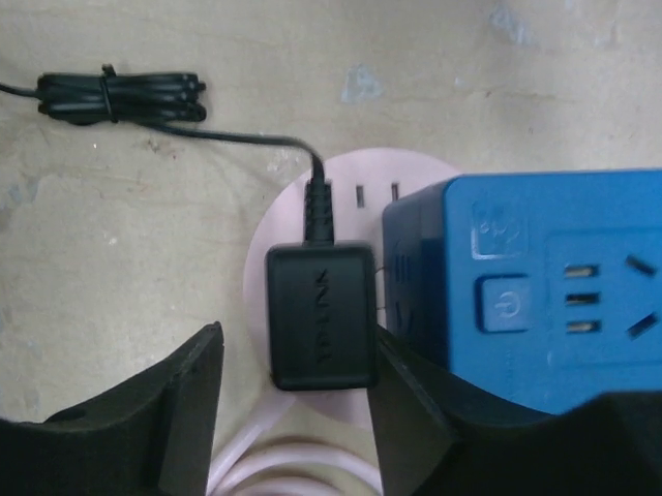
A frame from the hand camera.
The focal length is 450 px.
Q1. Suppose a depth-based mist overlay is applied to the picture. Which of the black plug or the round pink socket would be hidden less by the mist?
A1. The black plug.

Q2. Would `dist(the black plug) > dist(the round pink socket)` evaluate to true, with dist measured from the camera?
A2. No.

